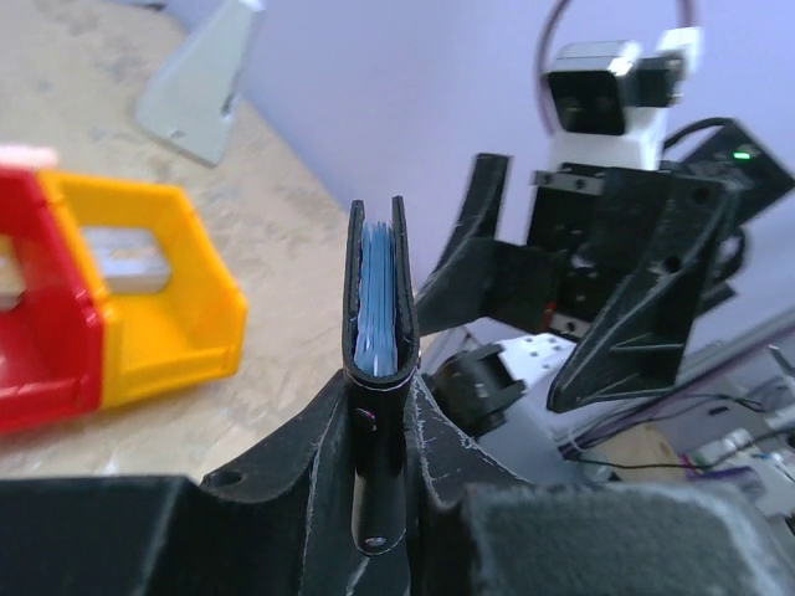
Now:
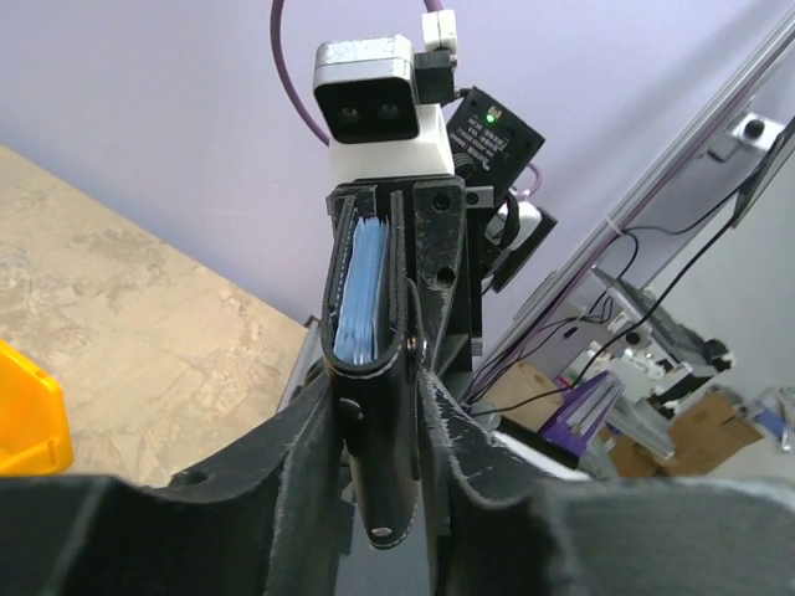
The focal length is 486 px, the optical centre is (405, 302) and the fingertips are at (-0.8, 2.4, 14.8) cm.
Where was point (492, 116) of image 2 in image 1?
[748, 153]
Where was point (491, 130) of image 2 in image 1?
[741, 169]
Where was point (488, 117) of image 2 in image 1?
[739, 154]
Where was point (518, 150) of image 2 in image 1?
[762, 193]
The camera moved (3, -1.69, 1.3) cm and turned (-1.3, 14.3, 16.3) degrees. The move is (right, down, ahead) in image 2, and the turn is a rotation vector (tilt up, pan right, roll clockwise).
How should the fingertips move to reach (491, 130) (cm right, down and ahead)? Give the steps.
In image 1: (741, 169)
Lens distortion: too large to triangulate
Depth ≈ 27.6 cm
Right of the camera = (x - centre x) × depth / focal length = (491 - 405) × 27.6 / 486 = 4.9 cm
Down from the camera = (y - centre y) × depth / focal length = (130 - 302) × 27.6 / 486 = -9.8 cm
Offset = (right, down, depth) - fingertips = (4.9, -9.8, 27.6) - (-0.8, 2.4, 14.8) = (5.7, -12.2, 12.8) cm
Between the fingers? no
